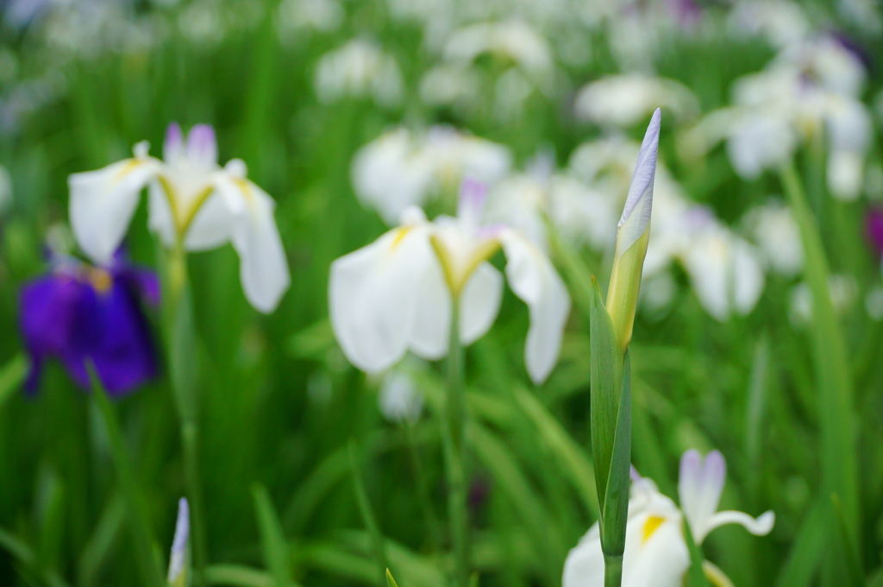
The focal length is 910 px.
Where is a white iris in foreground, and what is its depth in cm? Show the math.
Location: (428, 283)
Opposite edges: (329, 297), (560, 281)
Span in pixels = √((560 − 329)² + (297 − 281)²) = 232 px
Actual span ≈ 12.6 cm
Distance from the camera = focal length × actual span ÷ span in pixels = 910 × 12.6 ÷ 232 = 49.4 cm
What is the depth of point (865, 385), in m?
0.714
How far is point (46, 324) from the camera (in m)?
0.718
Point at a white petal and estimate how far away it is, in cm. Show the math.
Location: (539, 302)
Opposite edges: (517, 233), (551, 369)
Span in pixels = √((551 − 517)² + (369 − 233)²) = 140 px
Actual span ≈ 7.5 cm
Distance from the camera = focal length × actual span ÷ span in pixels = 910 × 7.5 ÷ 140 = 48.8 cm
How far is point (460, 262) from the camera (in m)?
0.502
